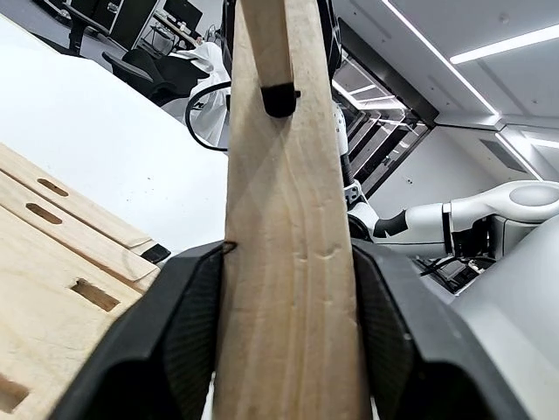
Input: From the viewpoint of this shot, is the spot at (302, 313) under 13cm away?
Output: Yes
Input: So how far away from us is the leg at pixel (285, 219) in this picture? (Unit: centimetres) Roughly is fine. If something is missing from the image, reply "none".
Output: 8cm
